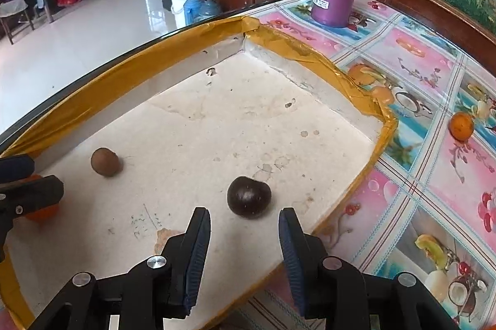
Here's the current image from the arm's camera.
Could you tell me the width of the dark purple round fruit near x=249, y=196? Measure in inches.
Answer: 1.0 in
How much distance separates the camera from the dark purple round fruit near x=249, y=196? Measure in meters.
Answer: 0.149 m
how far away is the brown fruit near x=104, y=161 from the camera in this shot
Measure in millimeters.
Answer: 168 mm
